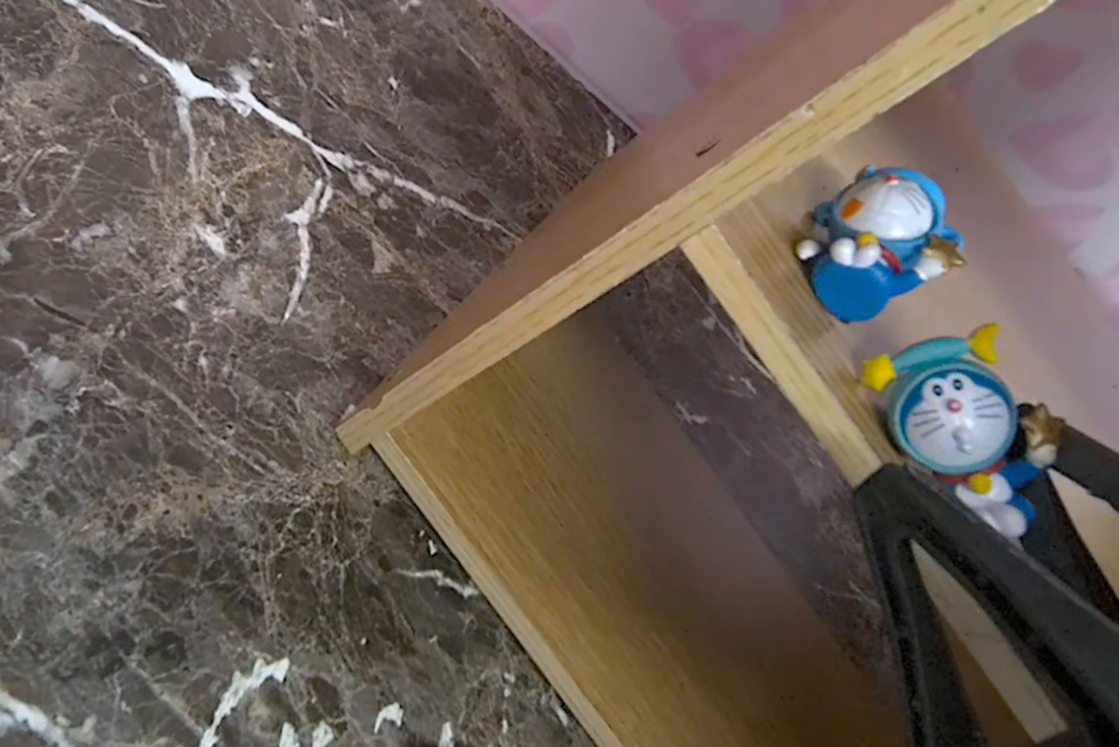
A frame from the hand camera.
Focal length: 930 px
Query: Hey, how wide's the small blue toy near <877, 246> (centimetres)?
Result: 3.1 cm
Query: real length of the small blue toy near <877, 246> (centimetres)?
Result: 4.4 cm
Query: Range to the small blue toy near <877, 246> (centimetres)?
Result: 24.9 cm
